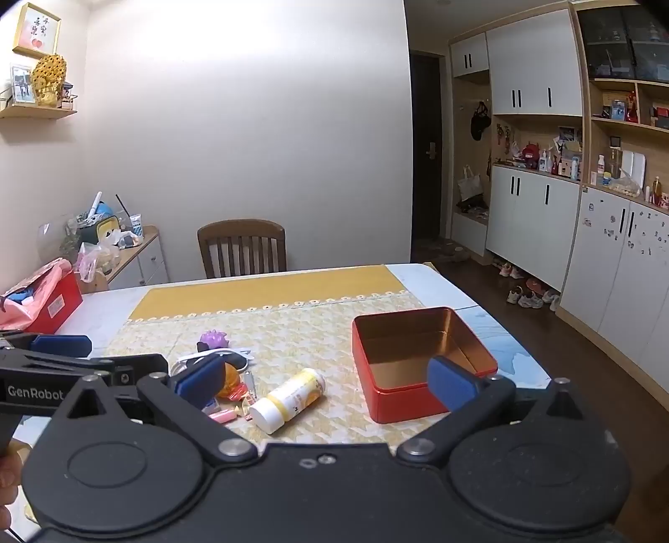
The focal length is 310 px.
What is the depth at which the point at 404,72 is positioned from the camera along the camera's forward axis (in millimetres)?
1252

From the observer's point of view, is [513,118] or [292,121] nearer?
[292,121]

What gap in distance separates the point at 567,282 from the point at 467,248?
1333 millimetres

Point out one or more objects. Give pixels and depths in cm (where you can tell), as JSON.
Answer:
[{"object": "purple spiky toy", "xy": [214, 339], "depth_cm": 50.3}, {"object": "red box", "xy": [50, 303]}]

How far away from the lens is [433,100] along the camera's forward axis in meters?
2.743

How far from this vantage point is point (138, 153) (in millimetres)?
1177

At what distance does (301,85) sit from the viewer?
121.6cm

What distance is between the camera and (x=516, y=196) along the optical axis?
2.130 m

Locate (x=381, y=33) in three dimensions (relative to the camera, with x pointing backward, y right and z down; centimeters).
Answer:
(-114.3, 25.9, -124.2)

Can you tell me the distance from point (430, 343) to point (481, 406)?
491mm

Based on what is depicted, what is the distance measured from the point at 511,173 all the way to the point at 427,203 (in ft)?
3.812

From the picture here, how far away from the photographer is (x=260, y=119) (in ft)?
4.105

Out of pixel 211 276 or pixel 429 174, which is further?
pixel 429 174

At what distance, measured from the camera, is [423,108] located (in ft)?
9.099

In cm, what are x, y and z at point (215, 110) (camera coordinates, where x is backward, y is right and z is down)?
(-118.8, -51.4, -79.8)

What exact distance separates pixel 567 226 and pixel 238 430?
7.414ft

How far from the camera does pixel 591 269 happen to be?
1485 millimetres

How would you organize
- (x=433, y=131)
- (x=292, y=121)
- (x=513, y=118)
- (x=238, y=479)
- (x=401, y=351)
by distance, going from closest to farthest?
(x=238, y=479)
(x=401, y=351)
(x=292, y=121)
(x=513, y=118)
(x=433, y=131)
